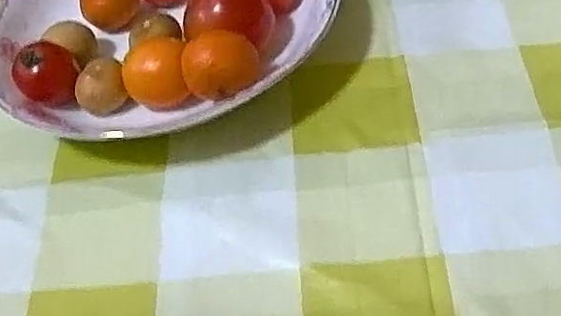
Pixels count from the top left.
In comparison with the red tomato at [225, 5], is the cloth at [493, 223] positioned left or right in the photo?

Right

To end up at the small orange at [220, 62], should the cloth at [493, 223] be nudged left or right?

Left

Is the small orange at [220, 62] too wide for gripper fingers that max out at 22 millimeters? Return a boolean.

True

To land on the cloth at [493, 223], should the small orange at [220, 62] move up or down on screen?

Down

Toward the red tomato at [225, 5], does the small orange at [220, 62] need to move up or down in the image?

Up

